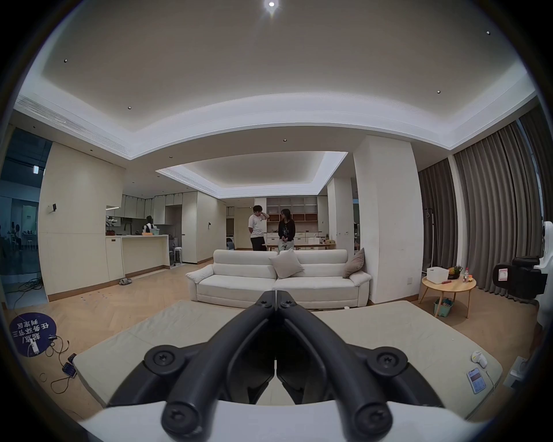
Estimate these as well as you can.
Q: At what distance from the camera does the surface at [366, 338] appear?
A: 0.67 m
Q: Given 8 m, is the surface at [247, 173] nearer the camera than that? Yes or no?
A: Yes
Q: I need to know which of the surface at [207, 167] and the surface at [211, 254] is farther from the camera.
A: The surface at [211, 254]
